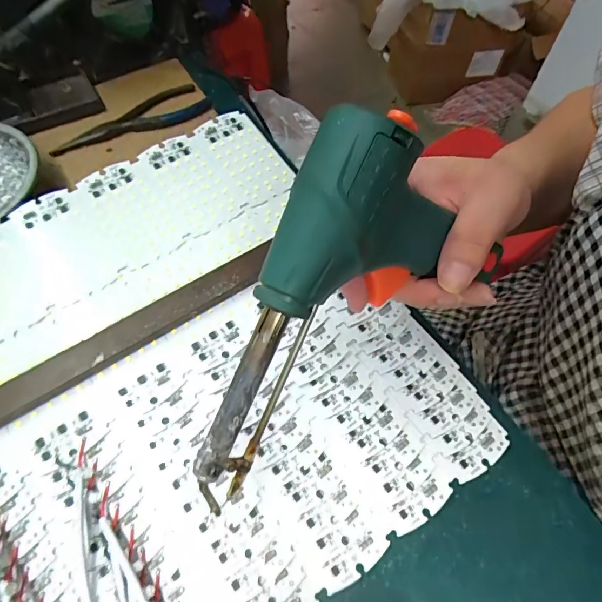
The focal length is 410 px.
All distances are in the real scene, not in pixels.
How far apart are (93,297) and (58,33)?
0.964 feet

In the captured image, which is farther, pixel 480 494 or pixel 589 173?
pixel 480 494

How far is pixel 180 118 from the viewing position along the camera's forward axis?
1.314ft

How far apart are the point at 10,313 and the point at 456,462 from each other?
300 mm

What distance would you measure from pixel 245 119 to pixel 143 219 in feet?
0.40

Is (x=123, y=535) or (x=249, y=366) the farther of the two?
(x=123, y=535)

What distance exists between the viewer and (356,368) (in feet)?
0.89

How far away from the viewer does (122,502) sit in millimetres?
227

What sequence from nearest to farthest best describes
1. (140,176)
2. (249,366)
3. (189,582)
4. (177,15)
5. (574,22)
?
1. (249,366)
2. (189,582)
3. (140,176)
4. (177,15)
5. (574,22)

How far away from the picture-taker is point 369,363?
0.28 m

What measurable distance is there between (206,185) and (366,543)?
10.51 inches

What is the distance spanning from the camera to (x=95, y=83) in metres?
0.43

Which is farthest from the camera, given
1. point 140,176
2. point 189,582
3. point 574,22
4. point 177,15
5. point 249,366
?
point 574,22

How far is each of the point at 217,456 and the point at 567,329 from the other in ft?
0.68

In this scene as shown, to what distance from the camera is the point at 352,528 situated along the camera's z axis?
0.24 meters

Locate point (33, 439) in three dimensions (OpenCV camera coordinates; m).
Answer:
(-0.152, 0.078, 0.232)

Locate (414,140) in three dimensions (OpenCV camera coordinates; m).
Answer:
(0.044, -0.063, 0.160)

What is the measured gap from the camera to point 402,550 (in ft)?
0.78

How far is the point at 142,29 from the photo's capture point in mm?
408

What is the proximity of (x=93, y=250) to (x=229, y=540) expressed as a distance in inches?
8.12

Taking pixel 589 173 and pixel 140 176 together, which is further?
pixel 140 176

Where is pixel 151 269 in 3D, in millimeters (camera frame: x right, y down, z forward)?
(-105, -22, 288)

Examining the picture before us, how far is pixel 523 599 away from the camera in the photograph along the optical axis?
0.741 feet
